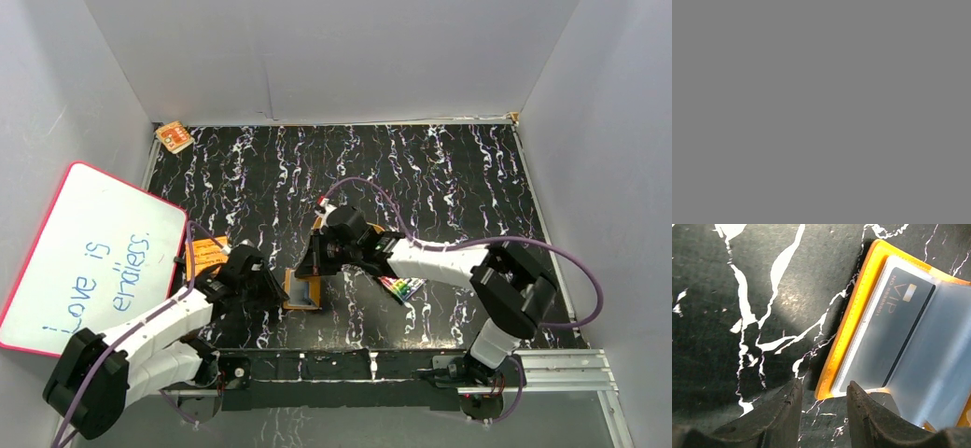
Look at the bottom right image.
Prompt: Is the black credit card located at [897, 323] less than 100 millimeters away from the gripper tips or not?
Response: Yes.

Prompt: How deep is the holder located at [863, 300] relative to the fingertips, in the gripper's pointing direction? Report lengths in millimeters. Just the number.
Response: 33

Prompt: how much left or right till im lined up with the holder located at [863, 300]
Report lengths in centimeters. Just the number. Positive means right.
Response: 2.4

